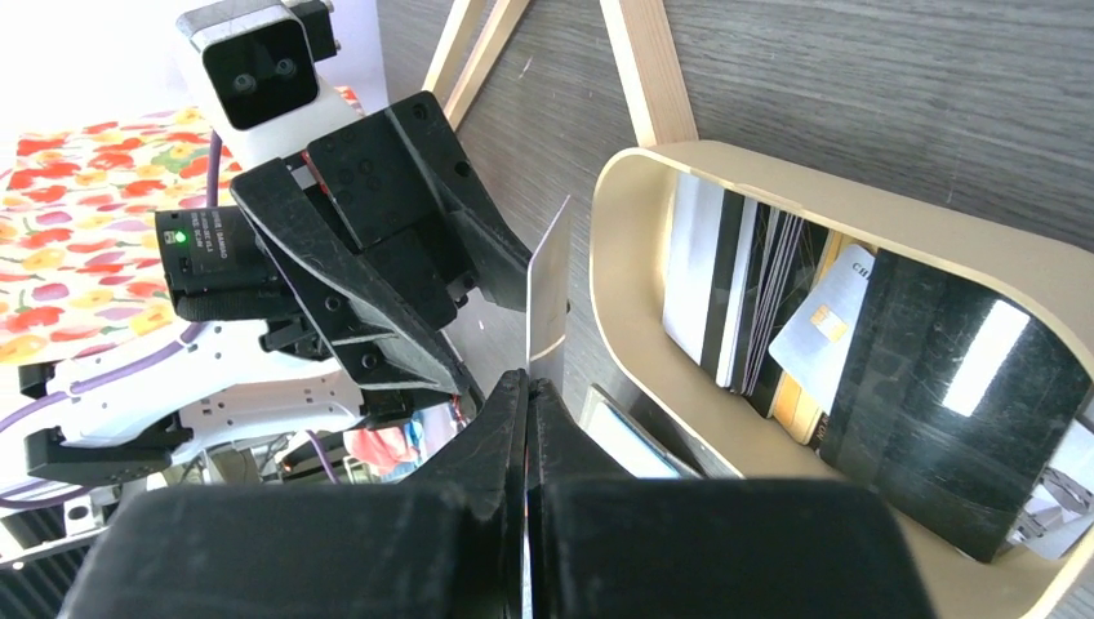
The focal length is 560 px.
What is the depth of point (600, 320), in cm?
26.4
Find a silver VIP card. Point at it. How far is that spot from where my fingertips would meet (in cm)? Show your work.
Where the fingertips would meet: at (529, 384), depth: about 14.9 cm
Silver VIP card: at (810, 347), depth: about 18.7 cm
Ahead = object depth - fingertip depth = 18.7 - 14.9 = 3.8 cm
Right of the fingertips: about 9.4 cm
Down from the fingertips: about -0.8 cm
Distance = sqrt(ahead^2 + right^2 + down^2) = sqrt(3.8^2 + 9.4^2 + (-0.8)^2) = 10.2 cm
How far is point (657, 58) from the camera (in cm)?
23.3
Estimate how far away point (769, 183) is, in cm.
16.7
